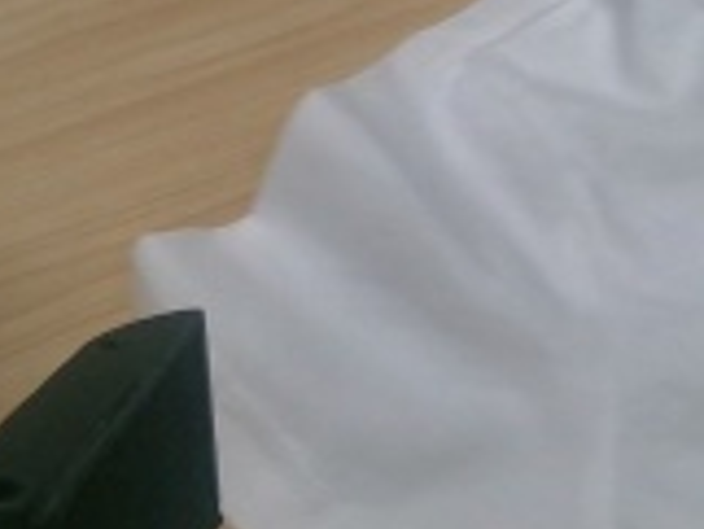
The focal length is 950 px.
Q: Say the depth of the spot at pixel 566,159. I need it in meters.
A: 0.228 m
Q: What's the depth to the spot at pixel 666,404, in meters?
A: 0.188 m
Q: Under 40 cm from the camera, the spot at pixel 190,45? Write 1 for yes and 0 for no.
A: 1
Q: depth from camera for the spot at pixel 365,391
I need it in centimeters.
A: 20.1 cm
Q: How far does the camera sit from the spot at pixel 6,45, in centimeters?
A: 28.4 cm
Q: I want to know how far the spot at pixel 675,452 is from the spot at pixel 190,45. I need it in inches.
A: 6.8 in
